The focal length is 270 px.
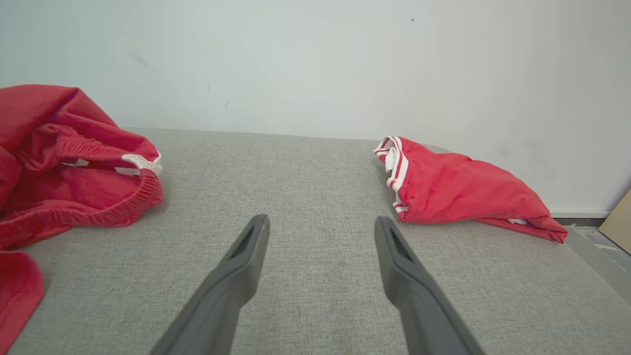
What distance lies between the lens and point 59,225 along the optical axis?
21.1 cm

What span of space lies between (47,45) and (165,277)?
2.094 ft

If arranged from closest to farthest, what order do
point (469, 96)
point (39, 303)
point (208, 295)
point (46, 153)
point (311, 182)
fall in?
1. point (208, 295)
2. point (39, 303)
3. point (46, 153)
4. point (311, 182)
5. point (469, 96)

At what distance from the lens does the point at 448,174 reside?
0.978 ft

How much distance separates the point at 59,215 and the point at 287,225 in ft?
0.579

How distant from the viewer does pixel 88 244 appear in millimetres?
206

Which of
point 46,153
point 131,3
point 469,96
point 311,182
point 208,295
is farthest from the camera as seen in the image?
point 469,96

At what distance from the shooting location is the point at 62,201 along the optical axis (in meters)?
0.213

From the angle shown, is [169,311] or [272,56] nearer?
[169,311]

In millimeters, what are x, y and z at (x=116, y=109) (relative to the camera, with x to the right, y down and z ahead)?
(-439, -149, 600)

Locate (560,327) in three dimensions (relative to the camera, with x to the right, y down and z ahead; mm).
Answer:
(194, 118, 194)

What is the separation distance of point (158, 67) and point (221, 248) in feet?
1.686

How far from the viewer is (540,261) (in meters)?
0.255

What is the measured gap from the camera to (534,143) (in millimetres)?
715

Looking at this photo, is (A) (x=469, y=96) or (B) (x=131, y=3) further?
(A) (x=469, y=96)

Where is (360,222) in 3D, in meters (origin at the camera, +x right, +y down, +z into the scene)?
(0.044, 0.044, 0.262)

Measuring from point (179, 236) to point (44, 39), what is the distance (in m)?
0.614

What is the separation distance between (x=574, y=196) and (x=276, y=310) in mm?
1086

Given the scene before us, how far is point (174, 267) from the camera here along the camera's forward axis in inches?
7.81

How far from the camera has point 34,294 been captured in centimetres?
16.5

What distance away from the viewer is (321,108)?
63.0cm

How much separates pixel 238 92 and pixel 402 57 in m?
0.366

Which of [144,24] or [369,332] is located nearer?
[369,332]
